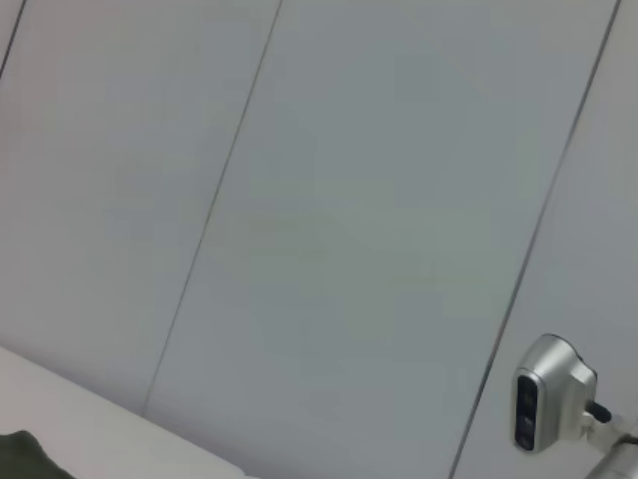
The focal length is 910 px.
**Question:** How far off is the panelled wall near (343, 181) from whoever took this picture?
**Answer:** 1032 mm

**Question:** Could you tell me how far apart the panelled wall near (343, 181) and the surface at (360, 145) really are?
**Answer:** 44 mm

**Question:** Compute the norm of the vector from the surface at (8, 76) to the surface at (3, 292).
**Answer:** 297 mm

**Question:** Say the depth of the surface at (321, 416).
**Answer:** 1002 mm

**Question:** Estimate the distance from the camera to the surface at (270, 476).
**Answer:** 1015 mm

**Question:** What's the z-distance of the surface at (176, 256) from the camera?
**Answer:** 1110 mm

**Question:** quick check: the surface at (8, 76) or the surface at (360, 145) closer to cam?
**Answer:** the surface at (360, 145)

